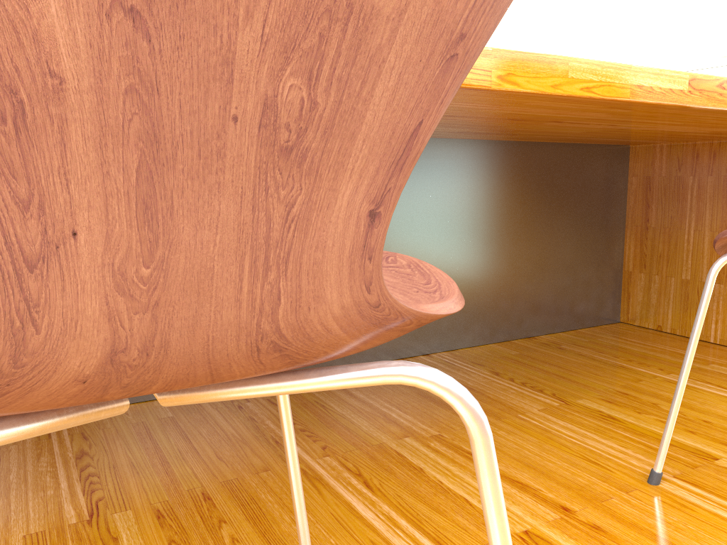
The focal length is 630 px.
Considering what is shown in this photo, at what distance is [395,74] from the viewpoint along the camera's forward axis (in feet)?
0.84

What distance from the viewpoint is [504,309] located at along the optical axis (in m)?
1.77

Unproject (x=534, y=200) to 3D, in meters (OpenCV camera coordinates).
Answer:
(0.48, -0.20, 1.77)

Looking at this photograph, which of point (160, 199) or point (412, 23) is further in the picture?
point (412, 23)

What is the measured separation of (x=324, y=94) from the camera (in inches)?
9.6

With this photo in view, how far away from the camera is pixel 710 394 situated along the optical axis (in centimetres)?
134

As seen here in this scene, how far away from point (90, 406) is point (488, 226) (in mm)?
1491

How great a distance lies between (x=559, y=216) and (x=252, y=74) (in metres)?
1.72

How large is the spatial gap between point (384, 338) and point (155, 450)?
881 mm

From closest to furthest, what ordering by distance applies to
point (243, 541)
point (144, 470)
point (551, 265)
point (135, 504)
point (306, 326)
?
1. point (306, 326)
2. point (243, 541)
3. point (135, 504)
4. point (144, 470)
5. point (551, 265)

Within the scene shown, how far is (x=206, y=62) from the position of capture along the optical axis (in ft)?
0.71

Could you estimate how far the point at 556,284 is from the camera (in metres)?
1.86

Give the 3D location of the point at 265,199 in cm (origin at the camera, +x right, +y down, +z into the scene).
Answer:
(-4, -3, 24)

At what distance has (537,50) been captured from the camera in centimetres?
894

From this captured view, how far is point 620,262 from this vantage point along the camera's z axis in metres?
1.98

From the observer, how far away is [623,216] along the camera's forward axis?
1.96 metres

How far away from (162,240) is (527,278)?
5.44 ft

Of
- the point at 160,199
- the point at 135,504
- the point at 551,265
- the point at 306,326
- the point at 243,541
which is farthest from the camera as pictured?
the point at 551,265

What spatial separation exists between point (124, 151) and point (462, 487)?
84 centimetres

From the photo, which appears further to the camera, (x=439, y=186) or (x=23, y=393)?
(x=439, y=186)

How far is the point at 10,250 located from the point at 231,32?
0.34 ft

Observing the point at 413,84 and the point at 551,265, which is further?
the point at 551,265

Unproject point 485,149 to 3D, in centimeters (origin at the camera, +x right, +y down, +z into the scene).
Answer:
(32, -33, 166)
